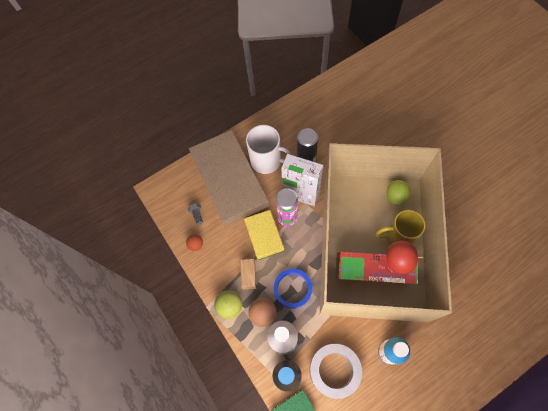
How far do you reckon the bolt near (196, 212) is from the can near (307, 144)? A rough figure will do.
Answer:
Close to 13 in.
Is the bottle near (287, 375) more remote from the camera than the can near (307, 144)? (Y/N)
Answer:
N
Would you say the bolt near (196, 212) sits under 30 in away from the camera? (Y/N)
Answer:
N
Please determine how far apart the bottle near (287, 375) and the surface at (338, 266) are. A rough figure will do.
Answer:
I'd say 12 in.
Please report the distance between the lens and the surface at (281, 349). A rough figure will do.
Answer:
36 in or so.
What's the depth to the surface at (277, 177)? A rough figure will do.
Answer:
Its depth is about 48 in.
Find the distance between the surface at (409, 159) and the camera. A rough figure will do.
Answer:
Depth: 43 in.
Estimate how far from the lens the surface at (338, 266) is. A rough figure will do.
Answer:
I'd estimate 41 in.
